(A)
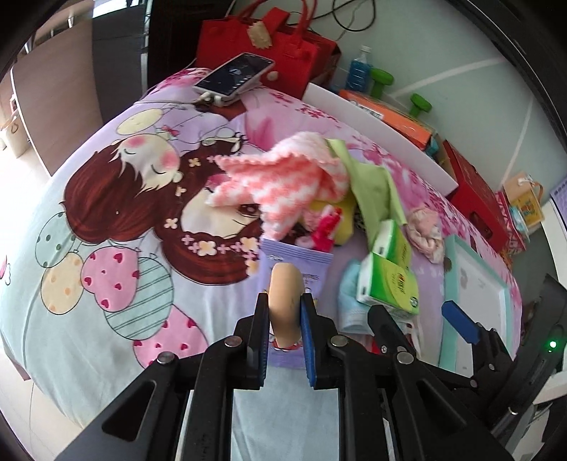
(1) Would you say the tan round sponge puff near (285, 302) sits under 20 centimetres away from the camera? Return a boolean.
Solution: True
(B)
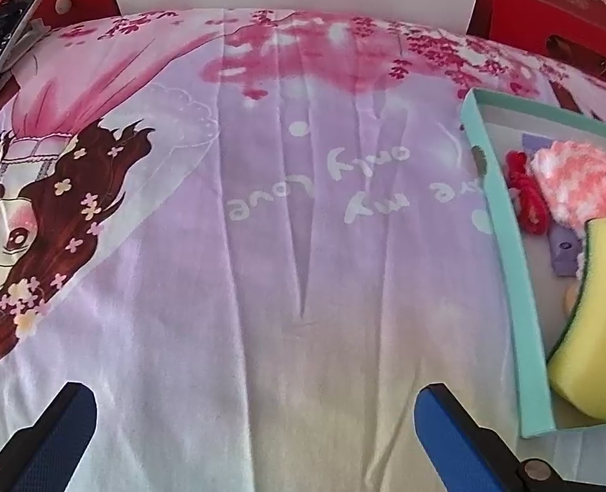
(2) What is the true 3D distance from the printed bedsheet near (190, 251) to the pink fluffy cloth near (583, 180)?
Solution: 23.1 centimetres
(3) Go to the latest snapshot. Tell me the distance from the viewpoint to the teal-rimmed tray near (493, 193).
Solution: 22.8 centimetres
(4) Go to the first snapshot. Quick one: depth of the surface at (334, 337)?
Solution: 7.7 centimetres
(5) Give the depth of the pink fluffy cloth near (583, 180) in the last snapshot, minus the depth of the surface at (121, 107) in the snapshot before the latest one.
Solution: -25.1 centimetres
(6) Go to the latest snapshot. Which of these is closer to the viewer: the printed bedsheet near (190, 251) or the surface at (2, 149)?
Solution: The printed bedsheet near (190, 251)
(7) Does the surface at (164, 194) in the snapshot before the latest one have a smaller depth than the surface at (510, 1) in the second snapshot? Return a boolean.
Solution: True
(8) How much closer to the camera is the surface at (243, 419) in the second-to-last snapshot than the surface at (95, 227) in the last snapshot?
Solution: 8.9 centimetres
